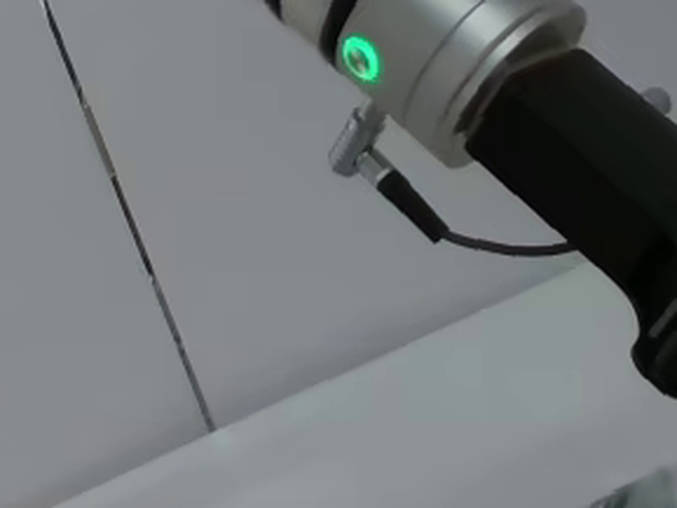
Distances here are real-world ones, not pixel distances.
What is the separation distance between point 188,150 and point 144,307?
10.2 centimetres

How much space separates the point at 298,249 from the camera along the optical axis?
0.910 metres

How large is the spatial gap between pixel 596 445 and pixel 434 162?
31.0 centimetres

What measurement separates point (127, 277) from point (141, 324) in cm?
3.1

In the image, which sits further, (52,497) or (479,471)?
(52,497)

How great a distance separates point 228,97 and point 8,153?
0.455 ft

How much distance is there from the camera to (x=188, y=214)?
2.920 feet

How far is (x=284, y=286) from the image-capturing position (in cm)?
91.1

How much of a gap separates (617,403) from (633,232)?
344mm

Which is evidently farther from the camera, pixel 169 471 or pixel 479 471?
pixel 169 471

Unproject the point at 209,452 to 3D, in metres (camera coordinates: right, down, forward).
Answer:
(-0.077, 0.119, 0.859)

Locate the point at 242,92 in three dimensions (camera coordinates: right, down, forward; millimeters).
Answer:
(-61, -102, 887)

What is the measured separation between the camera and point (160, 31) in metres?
0.870

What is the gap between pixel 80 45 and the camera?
0.859m

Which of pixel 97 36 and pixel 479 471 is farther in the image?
pixel 97 36

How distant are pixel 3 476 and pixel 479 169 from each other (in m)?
0.356

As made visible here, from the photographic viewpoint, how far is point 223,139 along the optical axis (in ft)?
2.916

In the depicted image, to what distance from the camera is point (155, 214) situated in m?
0.885

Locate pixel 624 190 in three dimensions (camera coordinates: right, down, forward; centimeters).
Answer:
(7.4, -1.7, 36.9)

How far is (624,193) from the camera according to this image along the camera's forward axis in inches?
14.54

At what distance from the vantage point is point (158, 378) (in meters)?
0.896
